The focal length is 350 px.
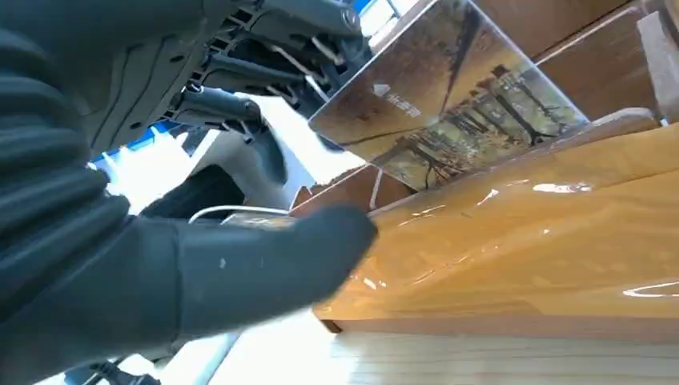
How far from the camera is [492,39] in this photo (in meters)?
0.060

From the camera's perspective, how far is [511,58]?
63 millimetres

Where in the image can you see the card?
[448, 105]

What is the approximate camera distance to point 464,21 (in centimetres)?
5.8
